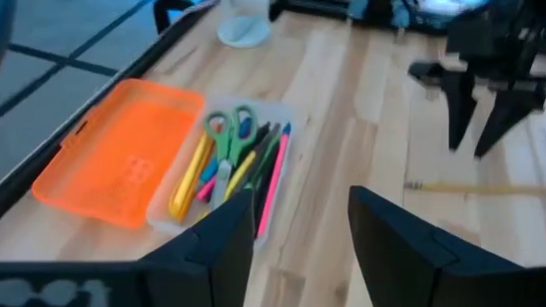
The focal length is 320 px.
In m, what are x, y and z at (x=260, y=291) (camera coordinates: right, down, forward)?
(-0.013, 0.140, 0.329)

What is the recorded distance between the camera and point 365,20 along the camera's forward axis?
67.4 cm

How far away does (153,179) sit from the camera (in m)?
0.413

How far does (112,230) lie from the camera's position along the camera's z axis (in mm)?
370

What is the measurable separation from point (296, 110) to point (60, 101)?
5.798 ft

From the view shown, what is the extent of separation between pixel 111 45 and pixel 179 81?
195.7cm

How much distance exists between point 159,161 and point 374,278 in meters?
0.389

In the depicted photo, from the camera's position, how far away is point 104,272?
0.116 feet

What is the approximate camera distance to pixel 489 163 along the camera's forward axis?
44.0 cm

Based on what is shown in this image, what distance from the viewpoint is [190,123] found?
479 millimetres

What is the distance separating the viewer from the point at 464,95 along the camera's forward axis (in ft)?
1.179

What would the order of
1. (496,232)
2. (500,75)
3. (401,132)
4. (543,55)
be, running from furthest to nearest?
(543,55) → (401,132) → (496,232) → (500,75)

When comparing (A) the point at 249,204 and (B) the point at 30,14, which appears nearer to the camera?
(A) the point at 249,204

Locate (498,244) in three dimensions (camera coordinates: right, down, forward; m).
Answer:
(0.256, 0.104, 0.363)

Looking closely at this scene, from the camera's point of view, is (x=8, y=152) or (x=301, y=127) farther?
(x=8, y=152)

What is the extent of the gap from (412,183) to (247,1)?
40.2 cm

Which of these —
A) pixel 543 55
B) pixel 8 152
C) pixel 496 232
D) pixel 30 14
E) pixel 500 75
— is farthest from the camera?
pixel 30 14

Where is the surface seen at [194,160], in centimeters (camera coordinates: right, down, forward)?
(-10.1, 0.9, 41.5)

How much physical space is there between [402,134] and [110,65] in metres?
2.017

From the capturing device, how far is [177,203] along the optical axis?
0.376 meters

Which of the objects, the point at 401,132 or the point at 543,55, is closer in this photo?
the point at 401,132

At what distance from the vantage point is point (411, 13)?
2.240 ft

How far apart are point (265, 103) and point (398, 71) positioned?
258 millimetres
